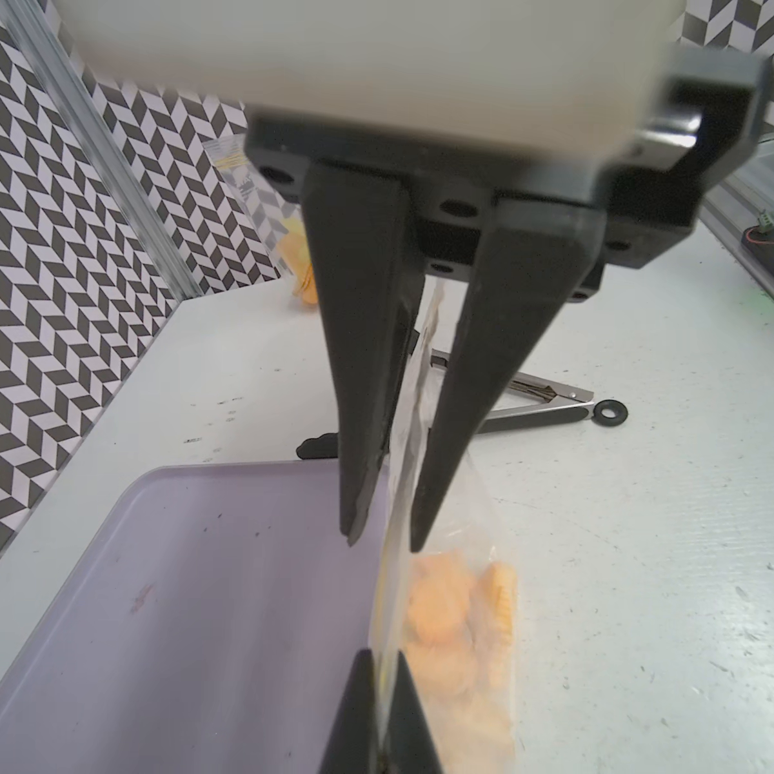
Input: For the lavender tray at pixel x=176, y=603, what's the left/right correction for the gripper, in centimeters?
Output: Left by 13 centimetres.
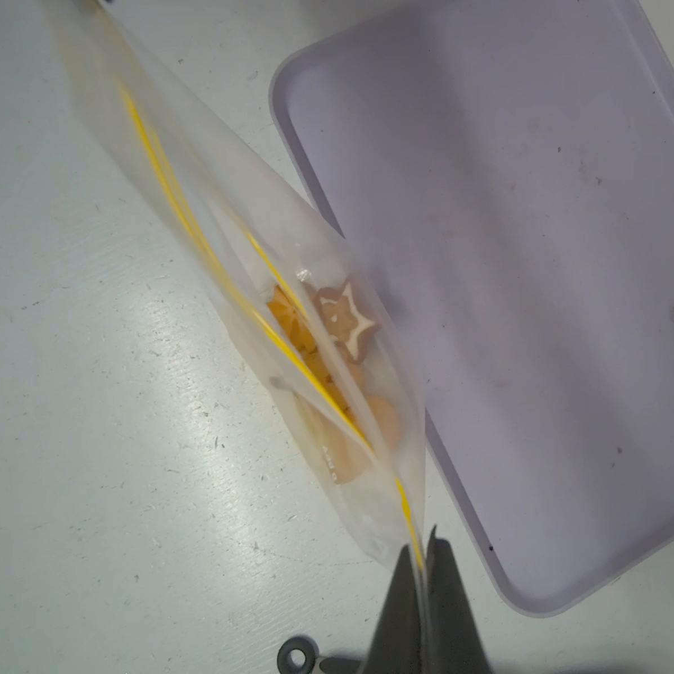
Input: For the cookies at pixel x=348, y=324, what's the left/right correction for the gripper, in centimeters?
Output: Left by 3 centimetres.
